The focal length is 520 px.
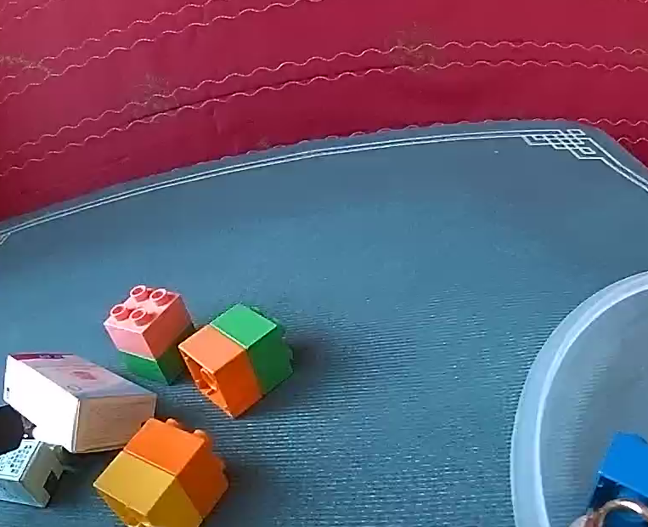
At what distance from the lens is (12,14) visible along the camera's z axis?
545 mm

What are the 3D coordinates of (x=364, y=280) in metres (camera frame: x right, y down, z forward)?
(0.024, 0.010, 0.314)

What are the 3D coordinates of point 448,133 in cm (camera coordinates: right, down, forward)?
(12.9, -14.3, 53.4)

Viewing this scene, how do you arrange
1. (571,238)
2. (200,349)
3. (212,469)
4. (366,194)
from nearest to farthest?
1. (212,469)
2. (200,349)
3. (571,238)
4. (366,194)

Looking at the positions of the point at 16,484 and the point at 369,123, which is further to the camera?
the point at 369,123

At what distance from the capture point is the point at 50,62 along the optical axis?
57.7cm

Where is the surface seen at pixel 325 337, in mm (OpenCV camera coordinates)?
(1, 39, 272)

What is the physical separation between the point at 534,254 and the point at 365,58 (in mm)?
376

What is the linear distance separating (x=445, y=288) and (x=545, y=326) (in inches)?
2.49

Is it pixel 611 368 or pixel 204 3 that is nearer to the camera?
pixel 611 368

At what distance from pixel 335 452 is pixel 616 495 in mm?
115

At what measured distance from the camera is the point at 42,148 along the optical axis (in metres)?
0.62

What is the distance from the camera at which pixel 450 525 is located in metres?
0.17

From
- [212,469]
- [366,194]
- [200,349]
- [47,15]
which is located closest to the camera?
[212,469]

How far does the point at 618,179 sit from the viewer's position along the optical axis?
0.40m

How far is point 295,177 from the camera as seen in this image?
48.5 centimetres

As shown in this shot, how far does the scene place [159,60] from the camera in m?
0.59

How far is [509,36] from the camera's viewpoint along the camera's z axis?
574 mm

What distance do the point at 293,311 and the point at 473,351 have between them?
0.10 metres

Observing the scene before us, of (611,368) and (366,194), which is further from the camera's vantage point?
(366,194)

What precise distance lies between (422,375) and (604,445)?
9.0cm

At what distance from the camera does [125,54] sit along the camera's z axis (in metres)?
0.58

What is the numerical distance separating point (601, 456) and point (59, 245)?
0.49 metres
